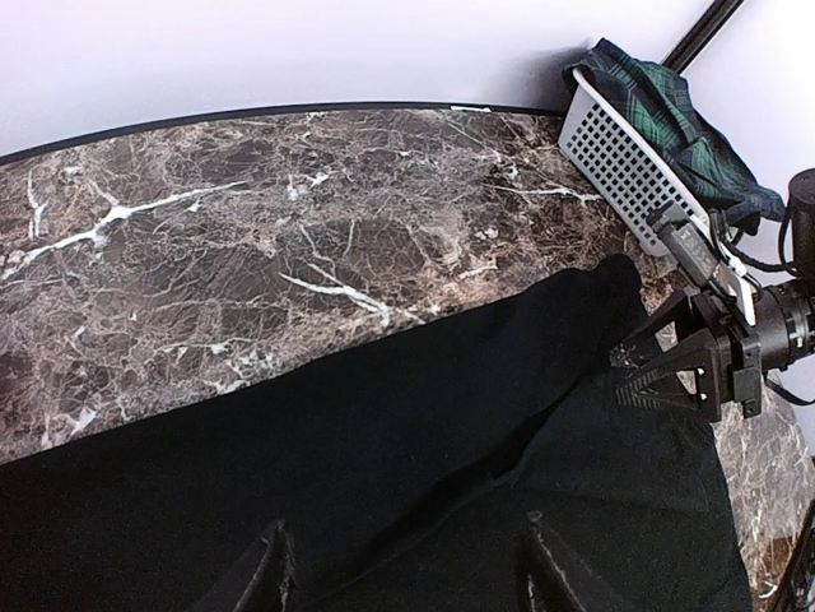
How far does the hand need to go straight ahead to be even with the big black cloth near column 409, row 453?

5.4 in

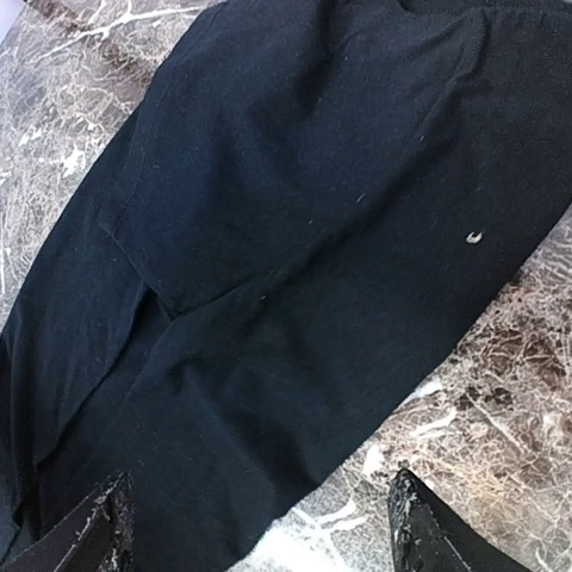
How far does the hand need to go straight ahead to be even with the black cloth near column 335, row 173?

5.9 in

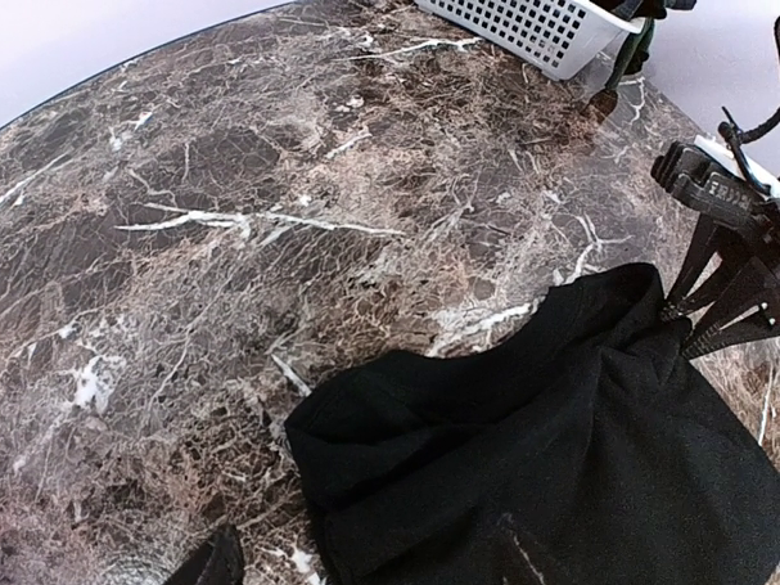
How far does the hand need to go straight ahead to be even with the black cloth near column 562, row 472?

2.7 in

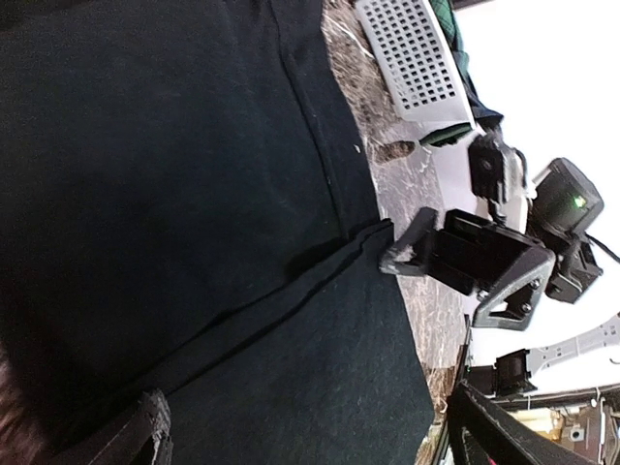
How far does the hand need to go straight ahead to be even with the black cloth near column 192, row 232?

1.9 in

